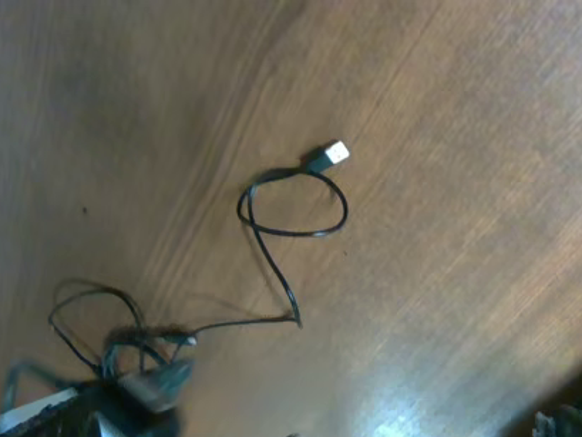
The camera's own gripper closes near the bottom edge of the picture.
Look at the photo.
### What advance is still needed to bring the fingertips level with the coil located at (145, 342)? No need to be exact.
32cm

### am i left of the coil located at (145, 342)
Nope

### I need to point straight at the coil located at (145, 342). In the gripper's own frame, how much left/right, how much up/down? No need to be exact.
Left: 18cm, then down: 20cm

